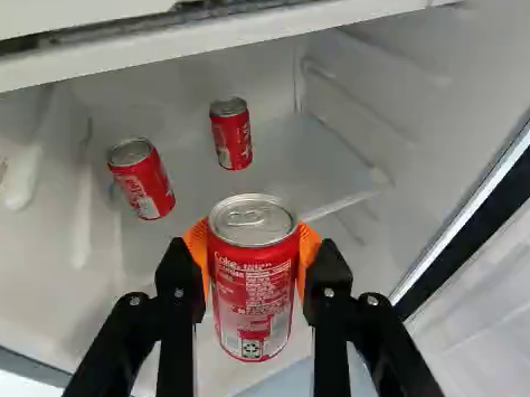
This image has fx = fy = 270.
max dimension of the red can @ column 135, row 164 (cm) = 10.6
